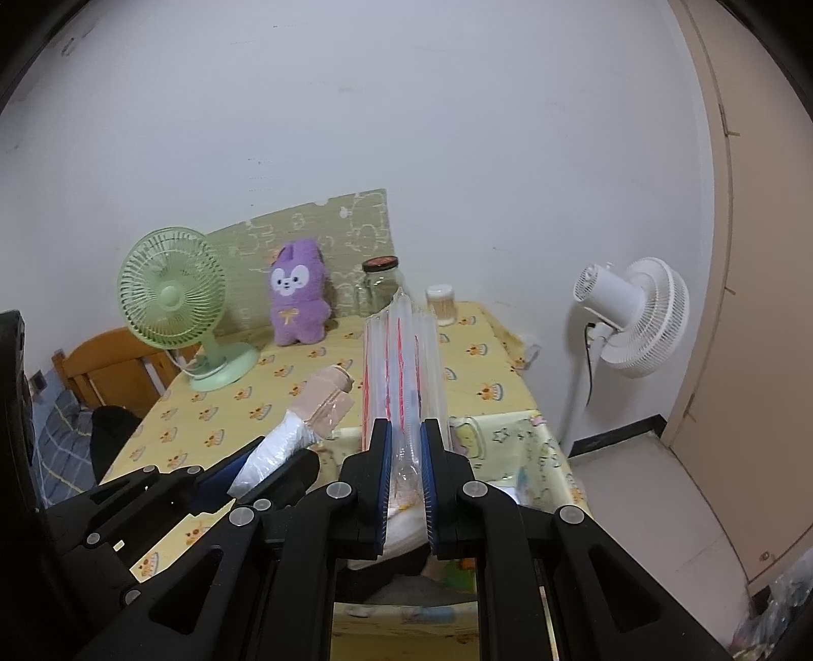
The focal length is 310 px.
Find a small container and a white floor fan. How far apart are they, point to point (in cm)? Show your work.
Small container: pixel (382, 276), depth ≈ 58.6 cm
White floor fan: pixel (642, 306), depth ≈ 53.3 cm
Difference in the image plane ≈ 56.1 cm
Depth difference = 58.6 − 53.3 = 5.3 cm
Total distance = √(difference in the image plane² + depth difference²) = √(56.1² + 5.3²) = 56.3 cm
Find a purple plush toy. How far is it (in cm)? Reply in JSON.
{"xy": [300, 313], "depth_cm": 61.5}
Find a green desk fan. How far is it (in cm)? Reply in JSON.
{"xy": [170, 276], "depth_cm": 39.9}
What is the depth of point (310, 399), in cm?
15.1
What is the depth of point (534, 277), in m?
0.714
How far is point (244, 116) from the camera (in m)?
0.490
